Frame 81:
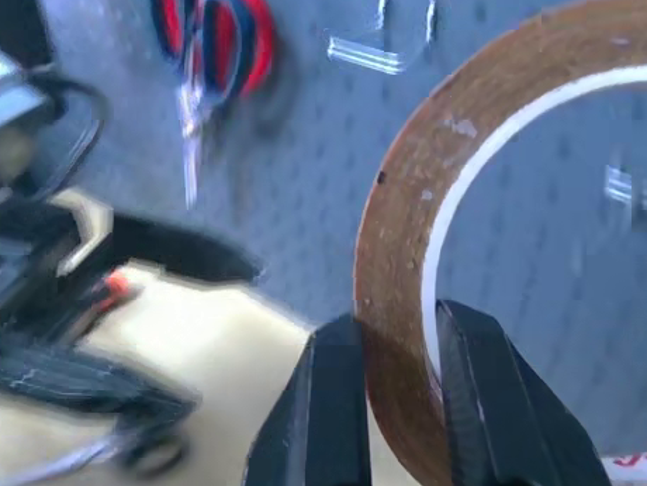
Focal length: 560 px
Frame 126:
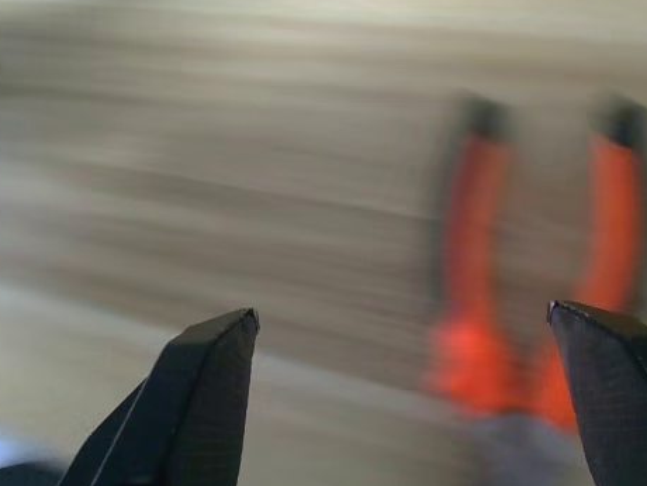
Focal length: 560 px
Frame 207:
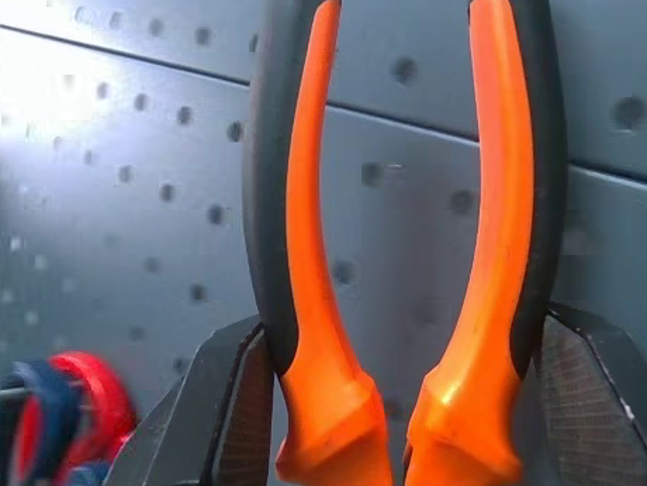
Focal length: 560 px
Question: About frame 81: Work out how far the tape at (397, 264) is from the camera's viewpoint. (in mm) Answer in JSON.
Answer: {"result_mm": 98}

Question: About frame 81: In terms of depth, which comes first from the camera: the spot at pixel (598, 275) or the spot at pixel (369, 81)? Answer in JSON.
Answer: {"result": "spot at pixel (598, 275)"}

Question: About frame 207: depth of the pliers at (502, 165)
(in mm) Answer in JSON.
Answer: {"result_mm": 81}

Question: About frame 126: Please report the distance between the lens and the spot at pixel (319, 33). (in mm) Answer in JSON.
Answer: {"result_mm": 224}

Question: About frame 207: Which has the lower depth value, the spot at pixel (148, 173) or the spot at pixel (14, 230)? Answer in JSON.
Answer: {"result": "spot at pixel (148, 173)"}

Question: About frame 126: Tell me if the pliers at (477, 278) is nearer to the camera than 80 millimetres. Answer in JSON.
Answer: {"result": false}

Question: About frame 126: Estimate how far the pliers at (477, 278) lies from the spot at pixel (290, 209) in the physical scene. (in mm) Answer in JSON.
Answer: {"result_mm": 70}

